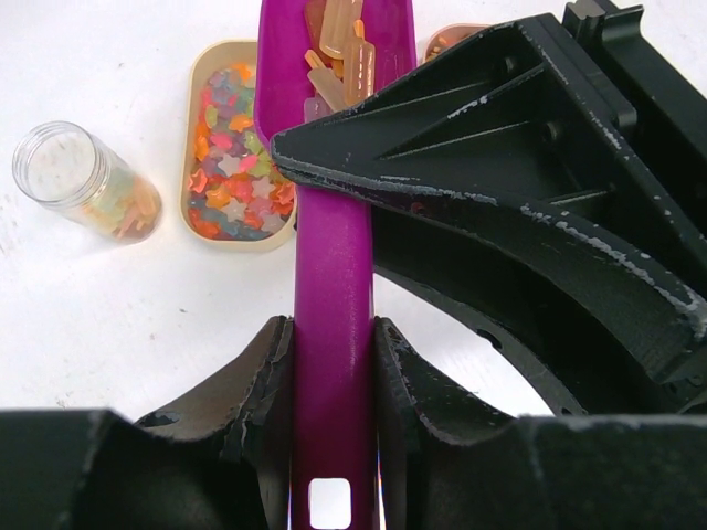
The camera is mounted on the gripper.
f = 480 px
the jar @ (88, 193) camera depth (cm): 34
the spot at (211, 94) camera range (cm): 45
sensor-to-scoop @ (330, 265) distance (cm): 13
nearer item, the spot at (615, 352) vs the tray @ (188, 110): spot at (615, 352)
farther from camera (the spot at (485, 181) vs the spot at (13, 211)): spot at (13, 211)
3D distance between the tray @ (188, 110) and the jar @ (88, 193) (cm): 13
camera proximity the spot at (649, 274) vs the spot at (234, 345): spot at (649, 274)
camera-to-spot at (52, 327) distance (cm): 43
